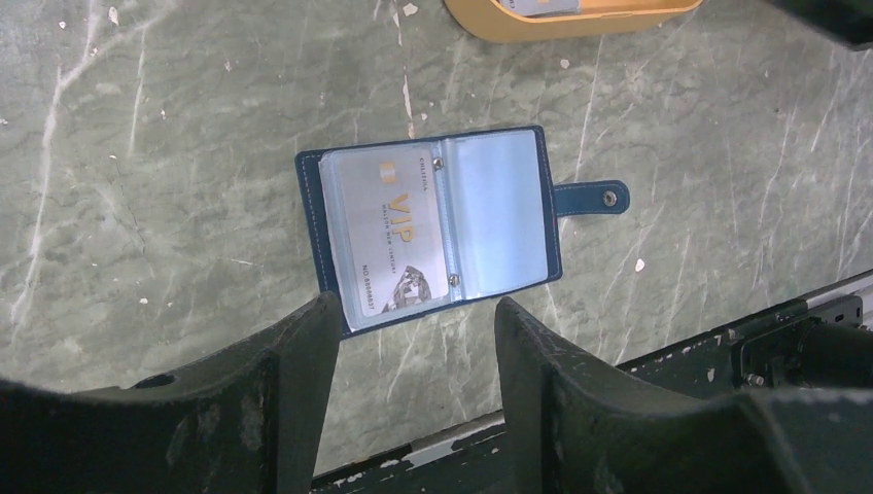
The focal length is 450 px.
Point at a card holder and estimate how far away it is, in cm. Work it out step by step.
Location: (434, 210)
Edges: (312, 246), (626, 188)
Span in pixels = √((626 − 312)² + (246 − 188)²) = 319 px
Actual span ≈ 18.7 cm
Depth = focal length × actual span / span in pixels = 450 × 18.7 / 319 = 26.4 cm
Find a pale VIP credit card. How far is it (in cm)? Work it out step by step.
Location: (386, 174)
Edges: (381, 148), (408, 305)
Span in pixels = √((408 − 381)² + (305 − 148)²) = 159 px
Actual span ≈ 8.8 cm
Depth = focal length × actual span / span in pixels = 450 × 8.8 / 159 = 24.9 cm
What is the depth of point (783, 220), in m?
0.412
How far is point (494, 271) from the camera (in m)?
0.273
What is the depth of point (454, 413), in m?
0.285
